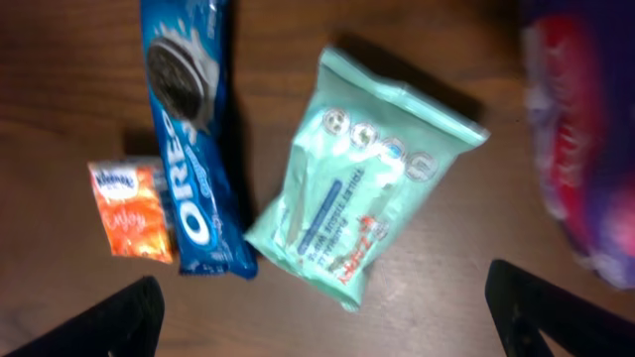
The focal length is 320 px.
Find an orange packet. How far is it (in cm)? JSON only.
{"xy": [129, 181], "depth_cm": 21.0}
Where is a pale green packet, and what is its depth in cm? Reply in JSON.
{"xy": [380, 140], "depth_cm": 15.8}
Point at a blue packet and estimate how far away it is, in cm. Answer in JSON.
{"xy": [184, 24], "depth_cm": 16.9}
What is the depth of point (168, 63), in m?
0.174
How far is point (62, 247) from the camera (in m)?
0.305
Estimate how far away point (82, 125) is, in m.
0.251
